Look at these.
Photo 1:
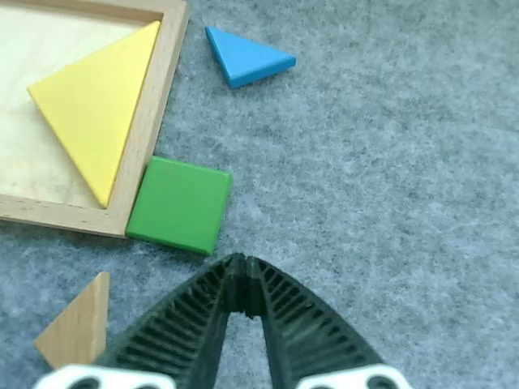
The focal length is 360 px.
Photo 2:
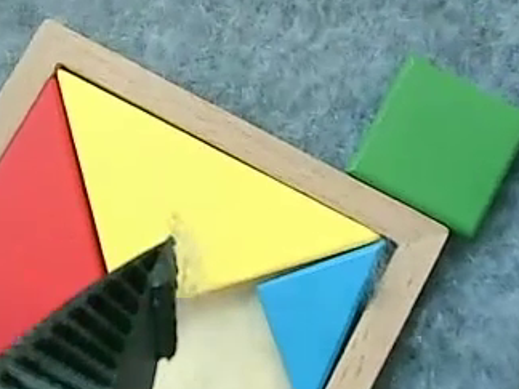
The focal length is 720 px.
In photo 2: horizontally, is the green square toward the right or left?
Right

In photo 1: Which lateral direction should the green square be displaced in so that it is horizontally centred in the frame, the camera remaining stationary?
Right

